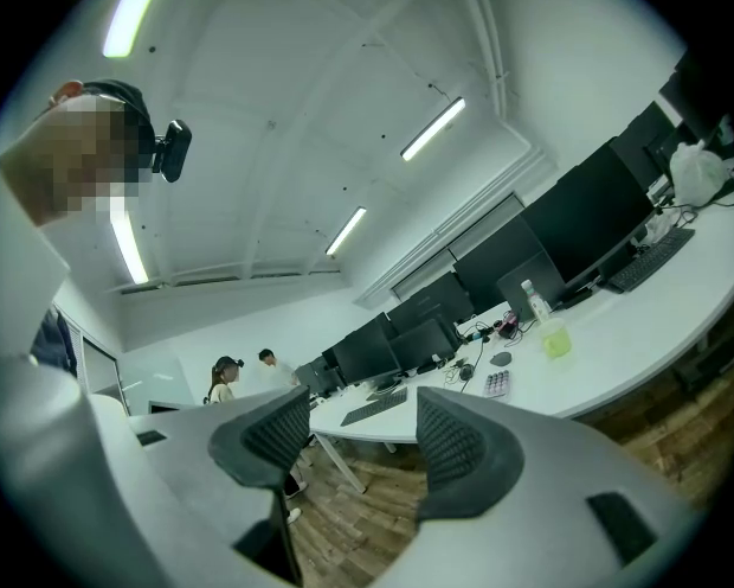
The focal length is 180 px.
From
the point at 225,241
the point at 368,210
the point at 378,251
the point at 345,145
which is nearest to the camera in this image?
the point at 345,145

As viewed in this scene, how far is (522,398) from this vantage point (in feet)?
1.106

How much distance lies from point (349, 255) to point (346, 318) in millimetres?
1623

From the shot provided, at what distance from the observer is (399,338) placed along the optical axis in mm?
1125

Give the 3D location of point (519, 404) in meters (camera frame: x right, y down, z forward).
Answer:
(0.393, 0.282, 0.329)

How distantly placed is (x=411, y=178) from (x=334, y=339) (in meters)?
3.528

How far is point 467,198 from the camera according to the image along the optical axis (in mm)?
2587

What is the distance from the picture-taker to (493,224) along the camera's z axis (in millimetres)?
2897

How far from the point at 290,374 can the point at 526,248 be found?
316.2cm

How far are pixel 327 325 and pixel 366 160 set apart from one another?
308.2 cm

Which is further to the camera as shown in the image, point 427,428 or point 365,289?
point 365,289

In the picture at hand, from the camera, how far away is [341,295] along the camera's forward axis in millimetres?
4312

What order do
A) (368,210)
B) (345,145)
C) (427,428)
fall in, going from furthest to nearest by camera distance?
(368,210), (345,145), (427,428)

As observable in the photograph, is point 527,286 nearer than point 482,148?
Yes

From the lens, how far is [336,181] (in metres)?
2.617

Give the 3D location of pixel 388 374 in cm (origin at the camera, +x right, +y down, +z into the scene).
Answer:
(12.0, 43.8, 92.4)

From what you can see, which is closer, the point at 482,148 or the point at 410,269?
the point at 482,148

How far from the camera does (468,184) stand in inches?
101.78

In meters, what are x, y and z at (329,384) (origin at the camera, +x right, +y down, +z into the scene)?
(-0.409, 0.988, 1.802)

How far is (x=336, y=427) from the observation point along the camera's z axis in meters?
0.855

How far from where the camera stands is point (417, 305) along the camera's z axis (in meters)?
1.183

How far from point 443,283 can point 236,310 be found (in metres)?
3.164

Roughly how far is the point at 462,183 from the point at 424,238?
1218 millimetres
